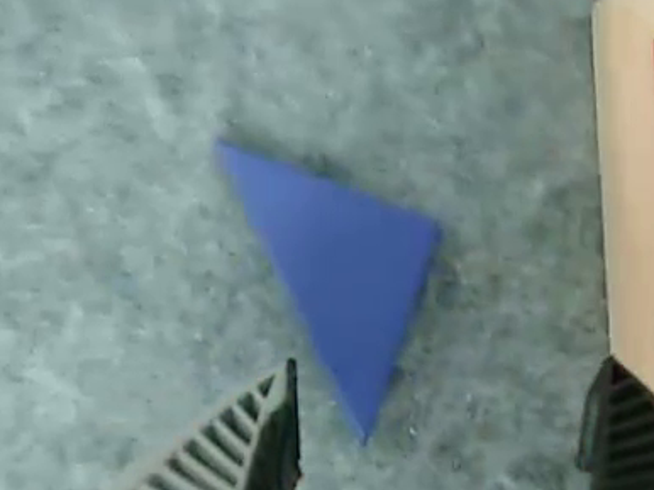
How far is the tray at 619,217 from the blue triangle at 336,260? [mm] Around 61 millimeters.
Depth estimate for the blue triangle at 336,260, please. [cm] Around 15.1 centimeters.
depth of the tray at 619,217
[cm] Around 15.8 centimeters.
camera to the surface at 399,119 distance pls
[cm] Around 16.3 centimeters.
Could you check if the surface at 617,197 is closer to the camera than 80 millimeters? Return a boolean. False
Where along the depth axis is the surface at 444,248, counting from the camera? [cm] Around 16.3 centimeters.
